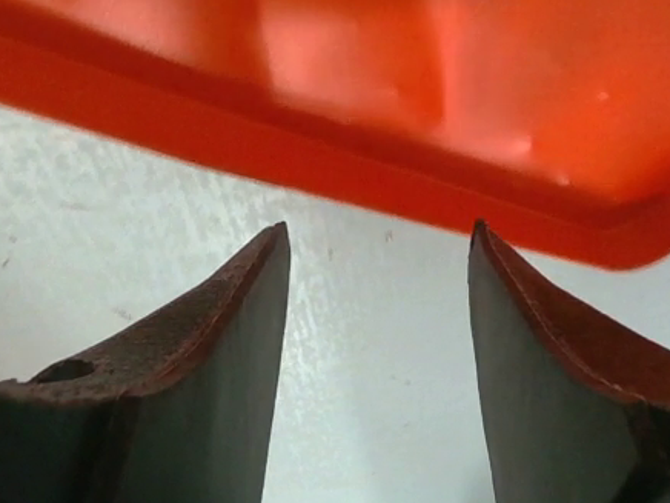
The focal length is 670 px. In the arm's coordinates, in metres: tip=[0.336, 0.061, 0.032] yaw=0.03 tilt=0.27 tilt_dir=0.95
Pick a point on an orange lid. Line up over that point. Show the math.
Orange lid: at (454, 11)
Where the gripper would land: (370, 210)
Error right in the picture ≈ 0.018 m
Error up in the picture ≈ 0.045 m
Picture right, in the arm's axes = (cos(yaw), sin(yaw)) = (cos(0.03), sin(0.03)) = (1.000, 0.030)
Picture up, in the arm's axes = (-sin(yaw), cos(yaw)) = (-0.030, 1.000)
Move = error right × picture right + error up × picture up = 0.018 × (1.000, 0.030) + 0.045 × (-0.030, 1.000) = (0.017, 0.046) m
New position = tip + move = (0.336, 0.061) + (0.017, 0.046) = (0.353, 0.107) m
Distance to move = √(0.017² + 0.046²) = 0.049 m
Lined up already (within 0.02 m)? 0.049 ≥ 0.02, so no
